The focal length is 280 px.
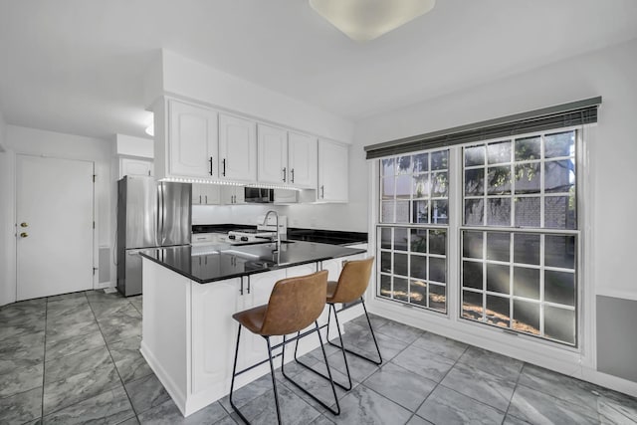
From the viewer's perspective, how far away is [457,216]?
286cm

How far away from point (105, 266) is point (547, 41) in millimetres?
6107

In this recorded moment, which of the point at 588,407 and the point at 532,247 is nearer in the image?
the point at 588,407

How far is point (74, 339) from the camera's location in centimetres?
275

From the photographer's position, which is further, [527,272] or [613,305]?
[527,272]

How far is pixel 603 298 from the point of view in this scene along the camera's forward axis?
2.06 meters

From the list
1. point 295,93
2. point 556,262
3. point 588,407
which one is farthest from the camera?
point 295,93

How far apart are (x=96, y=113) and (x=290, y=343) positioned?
3489 mm

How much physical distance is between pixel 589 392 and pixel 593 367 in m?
0.21

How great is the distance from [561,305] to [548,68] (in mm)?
1963

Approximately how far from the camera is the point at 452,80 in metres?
2.56

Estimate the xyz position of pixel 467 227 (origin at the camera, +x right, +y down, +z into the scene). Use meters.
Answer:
(1.49, 0.15, 2.80)

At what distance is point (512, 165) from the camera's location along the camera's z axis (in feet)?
8.38

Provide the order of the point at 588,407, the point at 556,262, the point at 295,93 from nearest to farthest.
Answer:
1. the point at 588,407
2. the point at 556,262
3. the point at 295,93

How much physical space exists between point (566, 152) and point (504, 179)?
0.47m

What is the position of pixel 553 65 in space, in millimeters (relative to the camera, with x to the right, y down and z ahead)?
(1929, -1207, 2285)

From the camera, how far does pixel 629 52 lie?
1.98 m

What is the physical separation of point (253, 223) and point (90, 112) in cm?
288

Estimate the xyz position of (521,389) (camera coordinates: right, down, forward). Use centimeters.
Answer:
(147, 128, 202)

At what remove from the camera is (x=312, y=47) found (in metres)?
2.04

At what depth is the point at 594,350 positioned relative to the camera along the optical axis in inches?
82.7

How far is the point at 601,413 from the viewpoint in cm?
178

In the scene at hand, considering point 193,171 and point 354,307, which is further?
point 354,307
